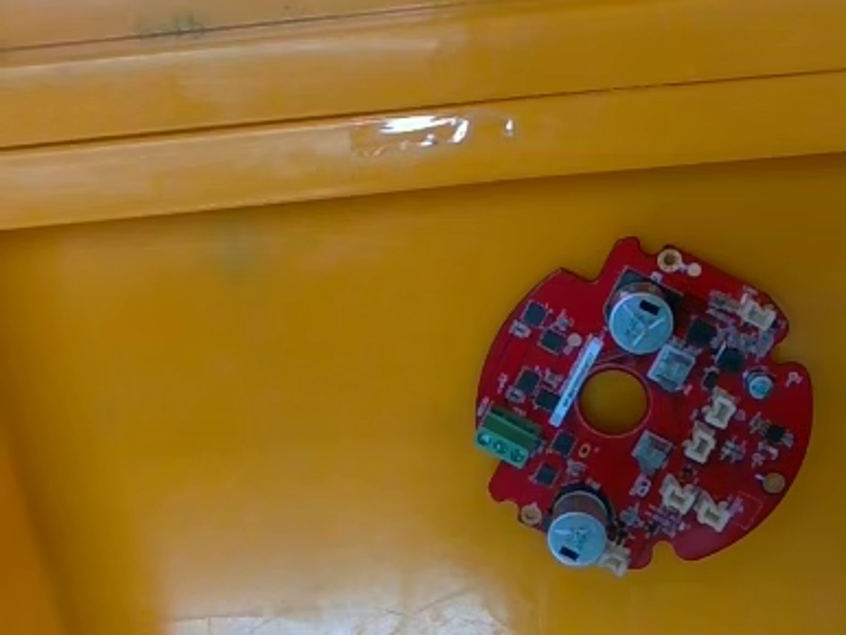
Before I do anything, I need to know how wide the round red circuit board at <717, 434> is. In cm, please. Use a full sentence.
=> To grasp the round red circuit board at <717, 434>, the gripper must open about 9 centimetres.
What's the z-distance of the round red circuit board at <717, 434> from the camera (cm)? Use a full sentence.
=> From where the picture was taken, the round red circuit board at <717, 434> is about 24 centimetres away.
